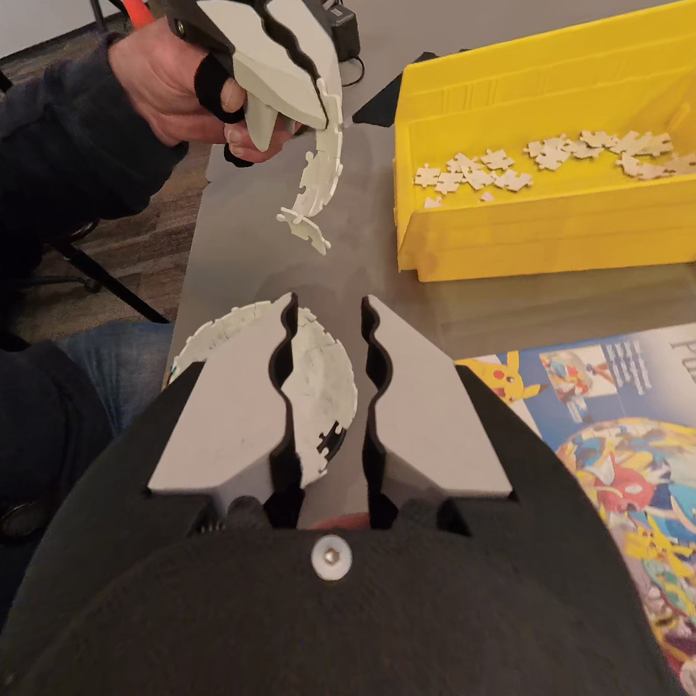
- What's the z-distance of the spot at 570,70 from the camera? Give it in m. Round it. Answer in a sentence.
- In camera coordinates, the spot at 570,70 has a depth of 0.32m.
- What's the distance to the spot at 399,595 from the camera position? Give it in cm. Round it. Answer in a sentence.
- The distance between the lens and the spot at 399,595 is 5cm.
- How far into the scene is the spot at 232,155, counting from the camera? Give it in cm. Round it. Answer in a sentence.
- The z-distance from the camera to the spot at 232,155 is 26cm.
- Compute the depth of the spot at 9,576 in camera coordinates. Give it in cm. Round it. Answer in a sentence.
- The distance between the lens and the spot at 9,576 is 21cm.
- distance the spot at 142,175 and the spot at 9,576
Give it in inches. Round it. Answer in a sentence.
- The actual distance between the spot at 142,175 and the spot at 9,576 is close to 12in.
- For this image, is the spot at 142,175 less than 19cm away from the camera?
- no
